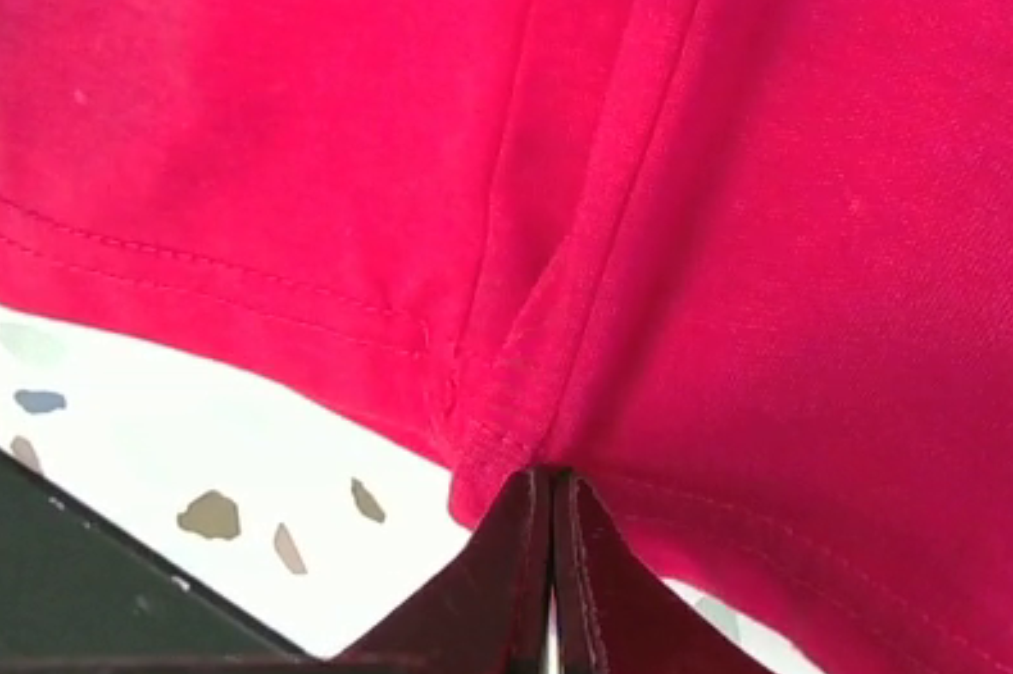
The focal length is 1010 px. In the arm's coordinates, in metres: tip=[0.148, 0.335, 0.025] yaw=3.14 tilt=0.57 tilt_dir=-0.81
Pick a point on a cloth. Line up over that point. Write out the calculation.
Cloth: pixel (811, 142)
Where the gripper would land: (571, 471)
Offset right in the picture ≈ 0.030 m
Offset up in the picture ≈ 0.053 m
Picture right, in the arm's axes = (cos(yaw), sin(yaw)) = (cos(3.14), sin(3.14)) = (-1.000, 0.002)
Picture up, in the arm's axes = (-sin(yaw), cos(yaw)) = (-0.002, -1.000)
Move = offset right · picture right + offset up · picture up = 0.030 · (-1.000, 0.002) + 0.053 · (-0.002, -1.000) = (-0.030, -0.053) m
Target = tip + move = (0.148, 0.335) + (-0.030, -0.053) = (0.118, 0.282) m
Distance to move = √((-0.030)² + (-0.053)²) = 0.061 m
Lined up before moving (within 0.02 m)? 0.061 ≥ 0.02, so no
